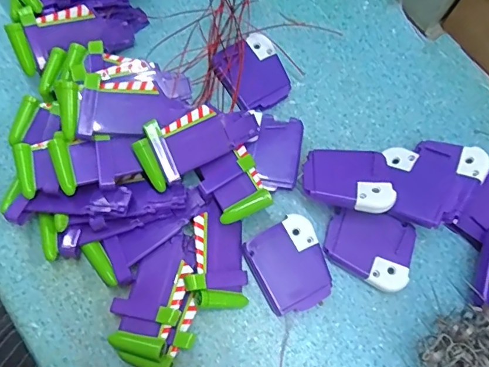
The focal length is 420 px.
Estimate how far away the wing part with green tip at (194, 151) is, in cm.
29.8
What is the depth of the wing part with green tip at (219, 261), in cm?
29.1
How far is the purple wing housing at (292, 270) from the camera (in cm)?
29.8
